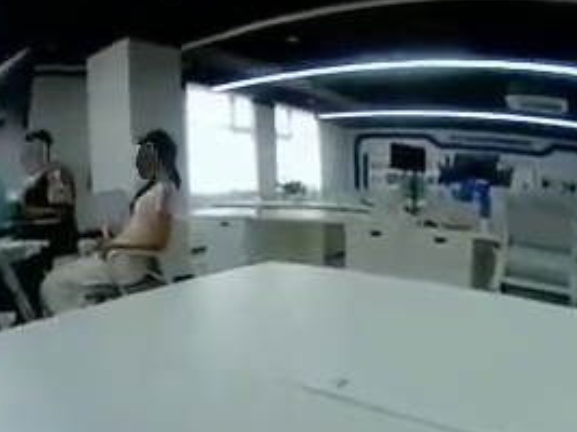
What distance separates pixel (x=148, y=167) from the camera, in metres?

about 2.163m

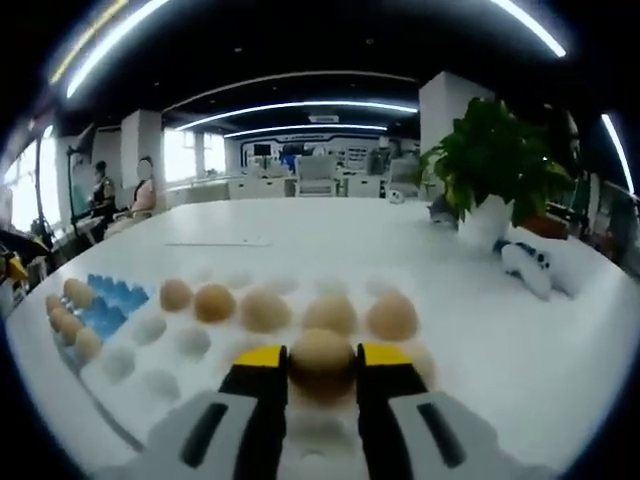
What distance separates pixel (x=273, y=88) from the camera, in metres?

about 3.231m

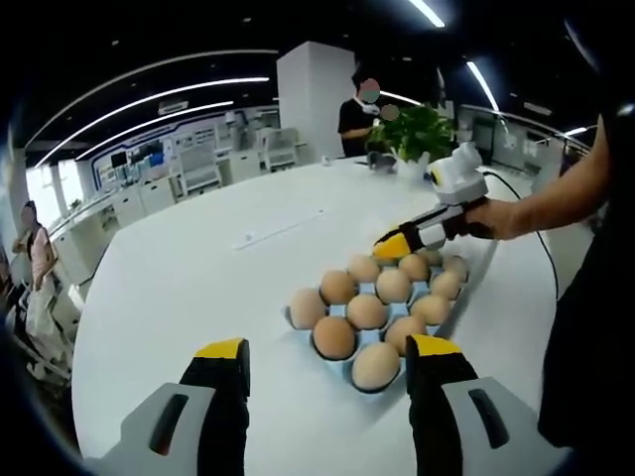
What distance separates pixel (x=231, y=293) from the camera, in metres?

about 0.301m

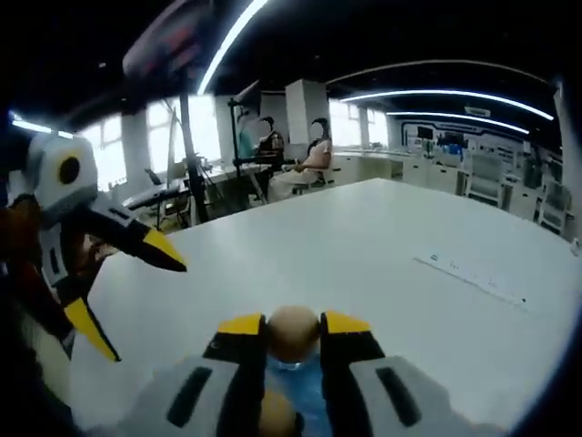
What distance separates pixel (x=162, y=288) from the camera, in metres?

about 0.281m

